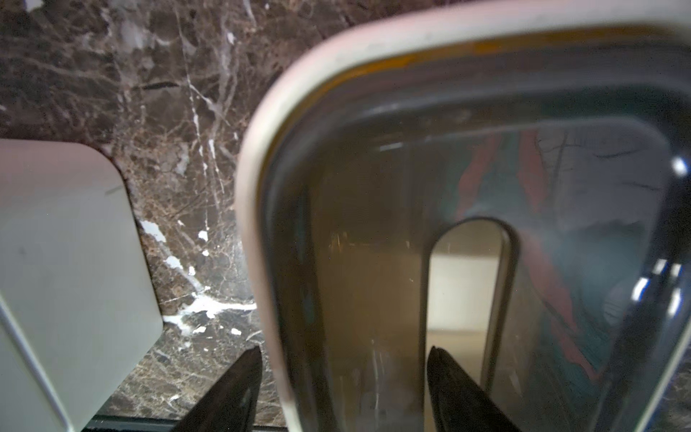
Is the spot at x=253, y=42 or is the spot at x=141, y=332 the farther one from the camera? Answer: spot at x=141, y=332
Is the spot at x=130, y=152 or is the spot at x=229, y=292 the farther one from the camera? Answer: spot at x=229, y=292
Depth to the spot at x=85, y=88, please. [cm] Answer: 11.2
